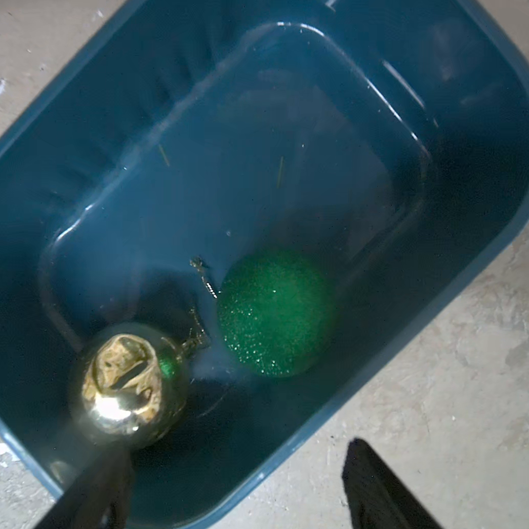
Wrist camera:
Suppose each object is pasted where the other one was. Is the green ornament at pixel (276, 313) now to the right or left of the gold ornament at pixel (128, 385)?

left

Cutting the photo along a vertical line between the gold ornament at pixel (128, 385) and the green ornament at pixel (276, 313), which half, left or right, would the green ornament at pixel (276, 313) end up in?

right

